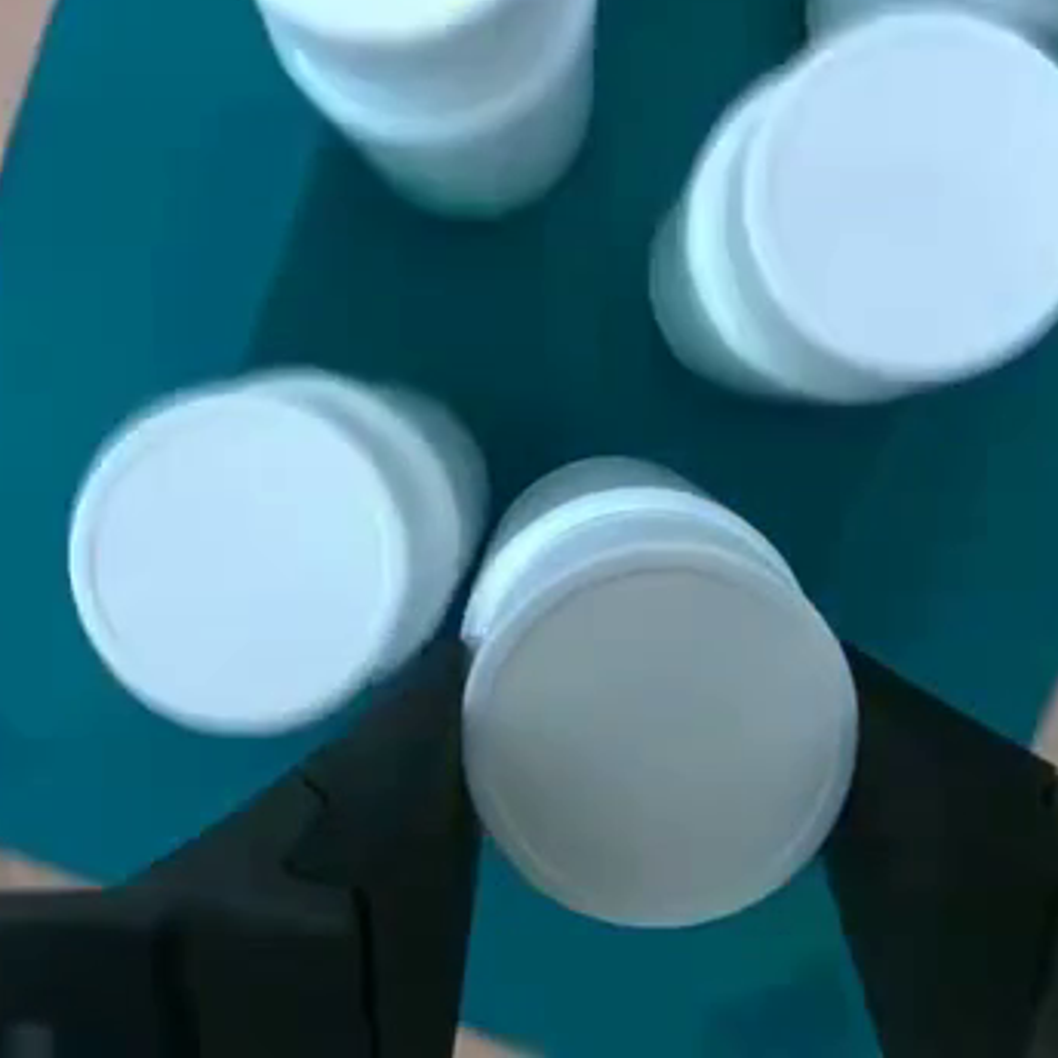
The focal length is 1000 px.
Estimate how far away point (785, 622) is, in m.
0.09
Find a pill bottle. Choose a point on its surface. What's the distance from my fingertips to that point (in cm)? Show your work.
Where the fingertips would meet: at (645, 691), depth: about 11.0 cm
Pill bottle: at (656, 705), depth: about 8.8 cm
Forward = object depth - fingertip depth = 8.8 - 11.0 = -2.2 cm
Right of the fingertips: about -0.1 cm
Down from the fingertips: about -0.2 cm
Distance = sqrt(forward^2 + right^2 + down^2) = sqrt((-2.2)^2 + (-0.1)^2 + (-0.2)^2) = 2.2 cm
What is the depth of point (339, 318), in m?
0.18
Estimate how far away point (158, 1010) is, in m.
0.04
